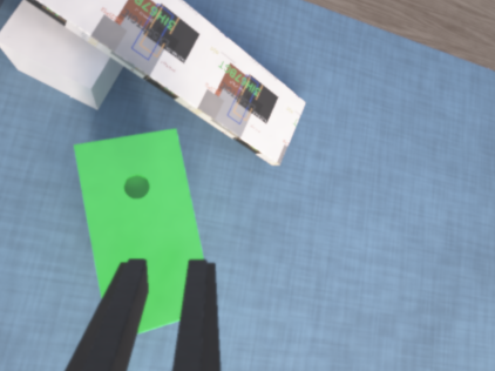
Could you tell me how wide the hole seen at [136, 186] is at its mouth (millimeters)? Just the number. 10
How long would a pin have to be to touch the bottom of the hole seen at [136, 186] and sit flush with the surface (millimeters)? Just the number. 5
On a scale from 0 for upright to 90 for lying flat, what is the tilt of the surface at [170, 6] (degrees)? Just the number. 72
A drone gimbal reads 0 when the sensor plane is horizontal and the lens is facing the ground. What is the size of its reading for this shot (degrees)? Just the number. 19
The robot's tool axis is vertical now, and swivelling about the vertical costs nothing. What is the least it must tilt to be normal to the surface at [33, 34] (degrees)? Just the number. 0
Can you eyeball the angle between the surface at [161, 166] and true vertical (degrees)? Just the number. 90
